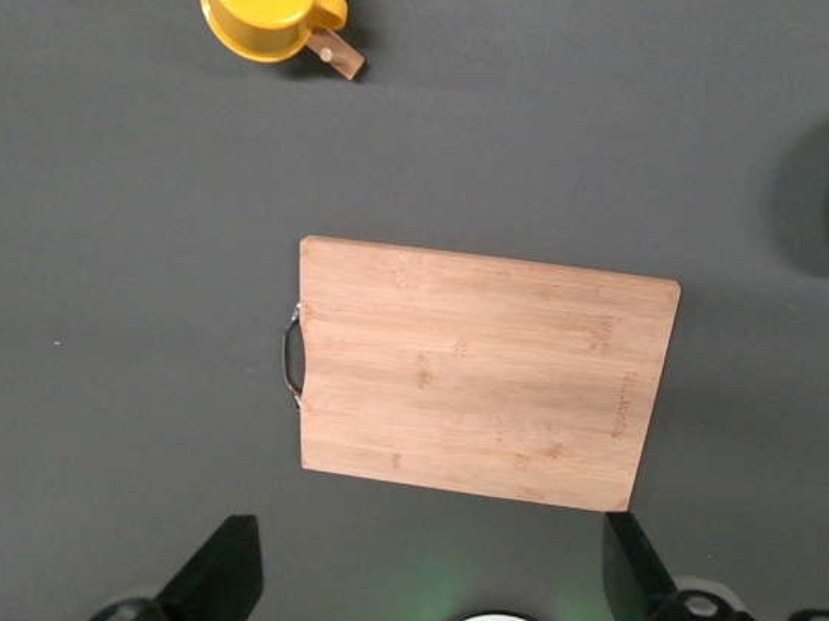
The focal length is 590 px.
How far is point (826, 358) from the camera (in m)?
0.515
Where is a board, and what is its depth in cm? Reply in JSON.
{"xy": [493, 376], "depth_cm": 54.0}
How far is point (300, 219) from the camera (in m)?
0.515
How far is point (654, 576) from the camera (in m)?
0.117
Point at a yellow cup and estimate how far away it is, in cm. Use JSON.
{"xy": [262, 6], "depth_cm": 36.1}
